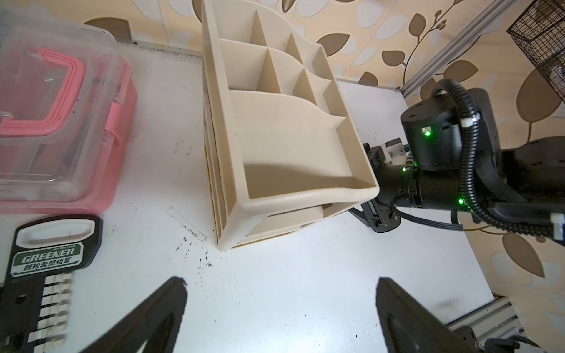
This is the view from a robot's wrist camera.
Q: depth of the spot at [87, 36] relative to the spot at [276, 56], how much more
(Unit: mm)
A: 116 mm.
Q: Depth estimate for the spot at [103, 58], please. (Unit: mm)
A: 319 mm.
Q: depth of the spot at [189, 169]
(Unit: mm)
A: 399 mm.
